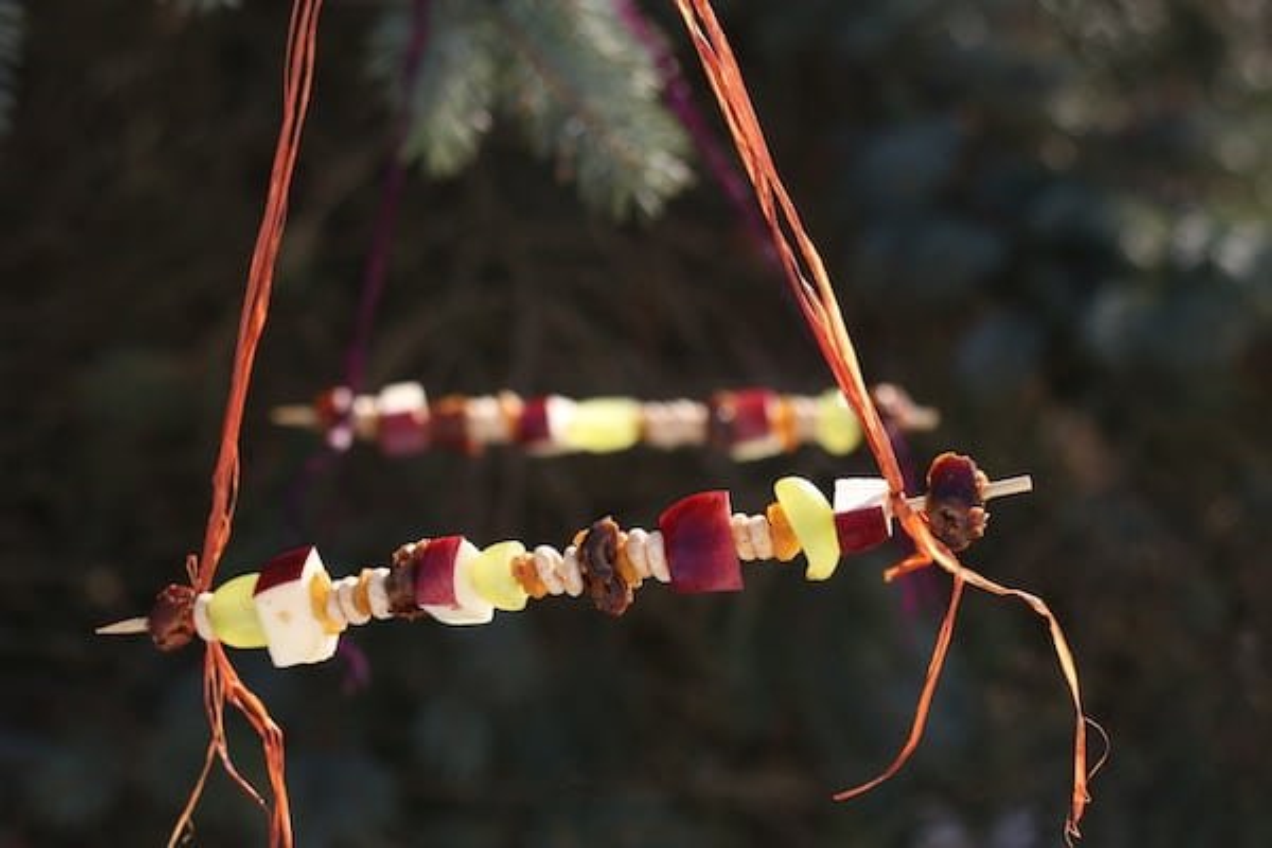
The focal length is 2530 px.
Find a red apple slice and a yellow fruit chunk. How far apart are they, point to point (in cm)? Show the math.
Red apple slice: pixel (700, 543), depth ≈ 64.1 cm
Yellow fruit chunk: pixel (810, 524), depth ≈ 63.9 cm
Offset in the image plane ≈ 2.8 cm
Depth offset = 64.1 − 63.9 = 0.2 cm
Straight-line distance = √(offset in the image plane² + depth offset²) = √(2.8² + 0.2²) = 2.8 cm
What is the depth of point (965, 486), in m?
0.62
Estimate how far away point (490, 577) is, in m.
0.66
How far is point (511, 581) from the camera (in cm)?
65.9
